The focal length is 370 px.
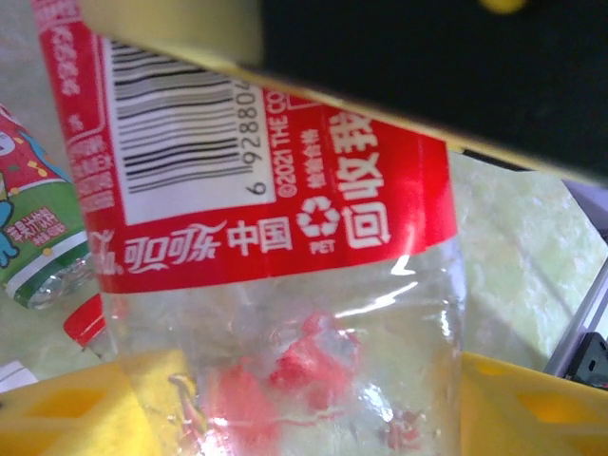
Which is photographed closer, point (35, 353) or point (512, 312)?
point (35, 353)

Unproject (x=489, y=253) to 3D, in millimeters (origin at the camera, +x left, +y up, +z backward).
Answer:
(-205, -28, -409)

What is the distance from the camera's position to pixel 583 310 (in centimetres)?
45.1

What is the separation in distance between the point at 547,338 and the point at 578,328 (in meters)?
0.06

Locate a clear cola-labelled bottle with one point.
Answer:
(275, 237)

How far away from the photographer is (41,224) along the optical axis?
18.8 centimetres

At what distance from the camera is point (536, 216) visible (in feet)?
1.52

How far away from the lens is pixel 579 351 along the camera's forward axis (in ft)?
1.37

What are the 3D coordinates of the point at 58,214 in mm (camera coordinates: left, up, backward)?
(129, 7, -194)

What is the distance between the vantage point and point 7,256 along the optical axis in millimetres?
183

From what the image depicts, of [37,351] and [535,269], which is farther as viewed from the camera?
[535,269]

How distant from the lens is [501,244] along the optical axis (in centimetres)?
42.2

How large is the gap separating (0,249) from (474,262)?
39.5 centimetres

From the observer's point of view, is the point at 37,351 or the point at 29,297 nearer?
the point at 29,297

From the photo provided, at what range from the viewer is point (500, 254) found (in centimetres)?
41.6

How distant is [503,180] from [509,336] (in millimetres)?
188

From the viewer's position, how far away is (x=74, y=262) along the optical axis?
0.19m

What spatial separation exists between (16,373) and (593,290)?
0.59m
